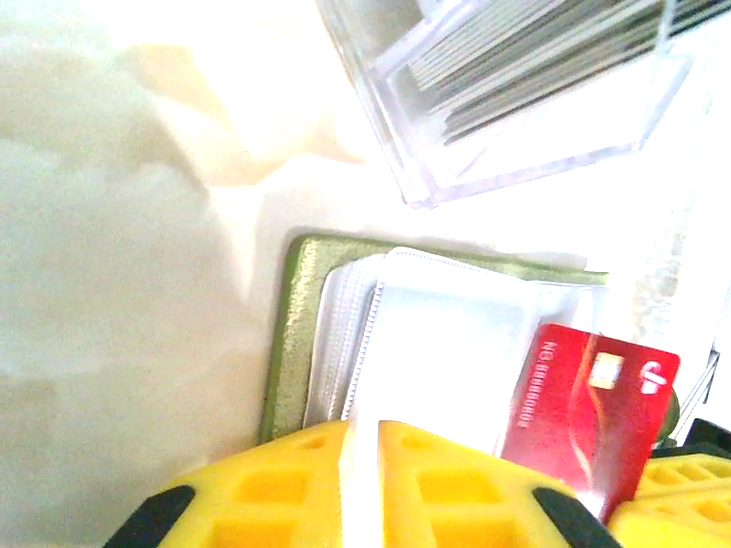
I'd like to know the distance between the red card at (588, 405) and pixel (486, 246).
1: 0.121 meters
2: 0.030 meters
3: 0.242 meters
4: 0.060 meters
4
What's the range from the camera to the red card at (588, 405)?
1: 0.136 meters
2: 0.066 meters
1
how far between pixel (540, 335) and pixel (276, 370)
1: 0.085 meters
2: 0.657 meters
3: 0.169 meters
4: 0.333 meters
1
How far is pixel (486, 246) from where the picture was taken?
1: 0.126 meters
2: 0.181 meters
1
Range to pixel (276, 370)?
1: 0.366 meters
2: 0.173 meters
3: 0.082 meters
3
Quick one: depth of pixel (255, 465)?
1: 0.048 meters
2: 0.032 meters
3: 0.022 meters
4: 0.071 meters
4
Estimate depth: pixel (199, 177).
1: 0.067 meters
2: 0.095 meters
1
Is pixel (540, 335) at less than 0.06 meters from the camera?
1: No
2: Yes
1
